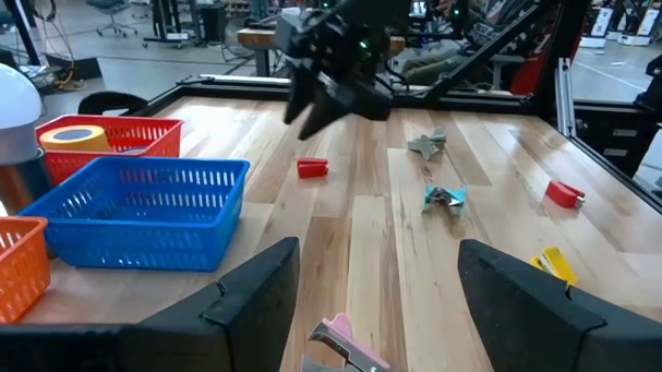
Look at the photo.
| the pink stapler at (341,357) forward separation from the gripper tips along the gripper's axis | 9.5 cm |
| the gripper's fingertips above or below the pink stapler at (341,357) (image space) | Above |
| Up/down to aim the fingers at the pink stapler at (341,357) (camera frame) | Down |
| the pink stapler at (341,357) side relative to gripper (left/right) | Left |
